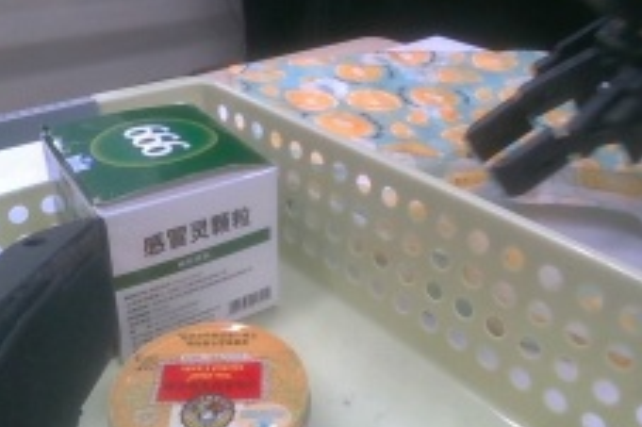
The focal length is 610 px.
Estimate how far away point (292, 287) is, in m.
0.307
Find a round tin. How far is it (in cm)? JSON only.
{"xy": [213, 391], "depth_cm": 21.7}
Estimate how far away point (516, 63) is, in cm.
66.0
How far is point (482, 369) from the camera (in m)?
0.246
